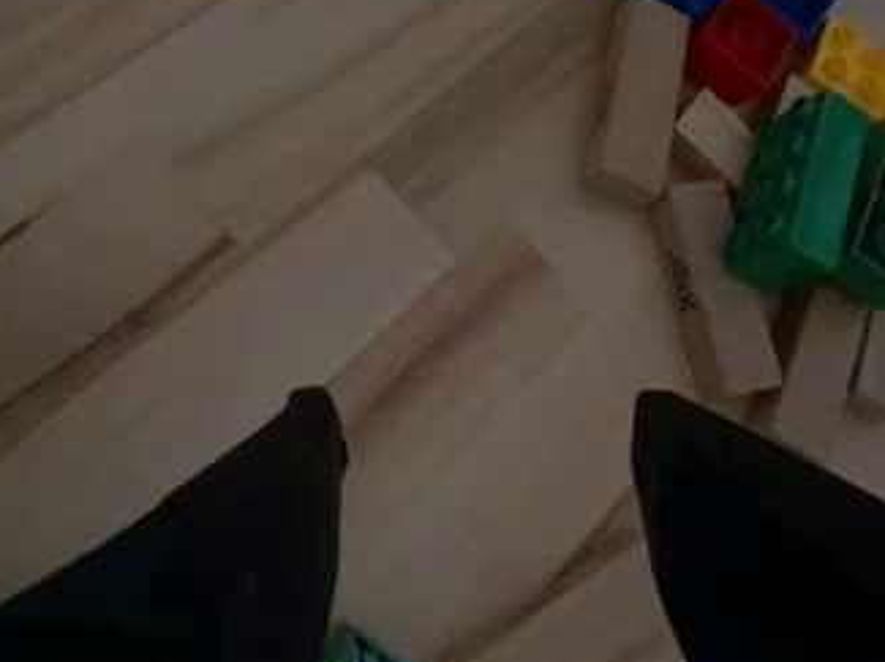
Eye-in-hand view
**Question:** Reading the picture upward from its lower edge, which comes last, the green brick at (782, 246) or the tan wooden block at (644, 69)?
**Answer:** The tan wooden block

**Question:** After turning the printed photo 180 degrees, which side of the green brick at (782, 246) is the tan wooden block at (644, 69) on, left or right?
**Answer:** Right

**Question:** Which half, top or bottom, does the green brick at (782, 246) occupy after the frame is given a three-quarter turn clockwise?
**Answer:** Top

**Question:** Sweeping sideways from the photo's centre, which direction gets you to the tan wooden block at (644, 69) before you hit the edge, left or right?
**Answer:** Right

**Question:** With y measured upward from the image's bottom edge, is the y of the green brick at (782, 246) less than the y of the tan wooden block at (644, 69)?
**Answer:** Yes

